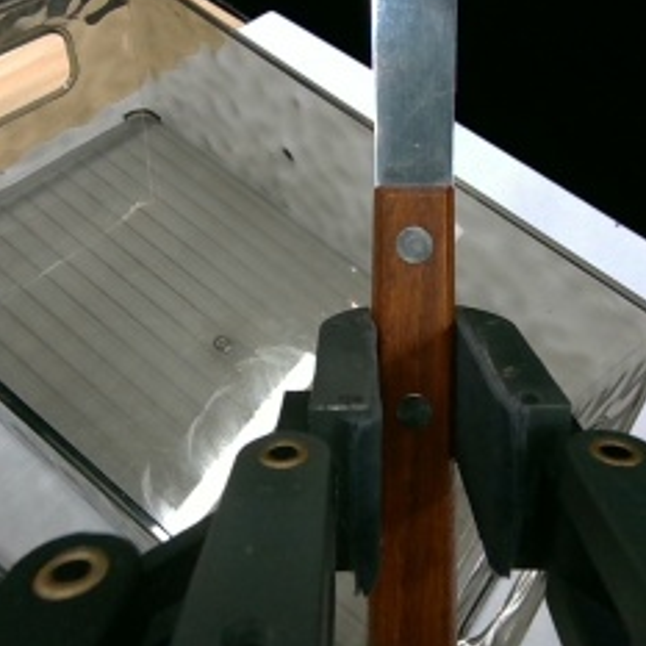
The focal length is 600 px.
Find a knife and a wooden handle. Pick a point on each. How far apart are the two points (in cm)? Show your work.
Knife: at (425, 151), depth ≈ 8.9 cm
Wooden handle: at (408, 616), depth ≈ 9.0 cm
Offset in the image plane ≈ 6.9 cm
Depth offset = 9.0 - 8.9 = 0.1 cm
Straight-line distance = √(offset in the image plane² + depth offset²) = √(6.9² + 0.1²) = 6.9 cm
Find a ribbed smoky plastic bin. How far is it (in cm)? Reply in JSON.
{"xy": [76, 184], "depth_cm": 27.8}
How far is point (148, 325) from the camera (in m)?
0.246
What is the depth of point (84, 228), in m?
0.265
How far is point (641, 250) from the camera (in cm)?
32.5
